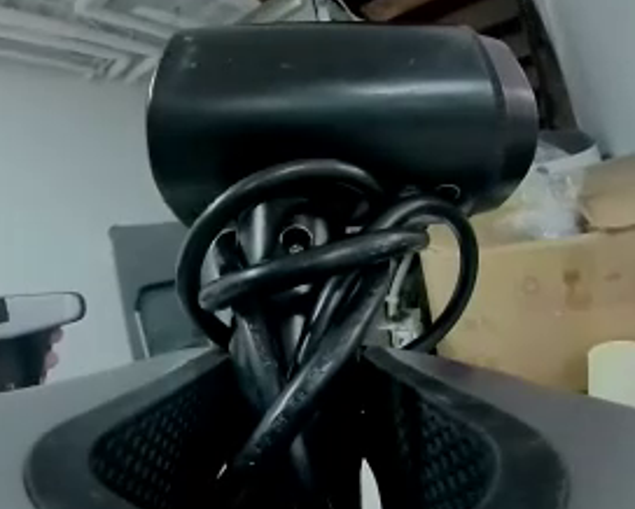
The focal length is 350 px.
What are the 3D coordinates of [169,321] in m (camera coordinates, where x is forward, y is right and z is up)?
(2.214, -0.940, -0.451)

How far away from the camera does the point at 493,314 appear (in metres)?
0.557

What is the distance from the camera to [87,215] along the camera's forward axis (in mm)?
1953

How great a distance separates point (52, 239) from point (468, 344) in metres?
2.146

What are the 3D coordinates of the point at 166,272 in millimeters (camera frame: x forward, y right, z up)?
(2235, -976, -139)

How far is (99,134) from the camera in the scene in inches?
79.13

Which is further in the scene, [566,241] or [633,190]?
[633,190]

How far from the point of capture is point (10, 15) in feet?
3.786

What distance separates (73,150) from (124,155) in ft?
1.177

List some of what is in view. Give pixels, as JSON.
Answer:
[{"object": "black hair dryer", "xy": [337, 117]}]

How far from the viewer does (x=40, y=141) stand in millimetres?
1705

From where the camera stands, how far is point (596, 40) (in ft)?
2.884

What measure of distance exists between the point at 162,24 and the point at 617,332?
2.398m

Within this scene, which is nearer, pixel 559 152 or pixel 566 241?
pixel 566 241

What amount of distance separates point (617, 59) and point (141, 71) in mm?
2594

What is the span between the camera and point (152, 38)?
6.005 feet

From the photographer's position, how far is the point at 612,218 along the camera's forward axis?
468 mm

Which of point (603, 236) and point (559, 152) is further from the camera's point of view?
point (559, 152)
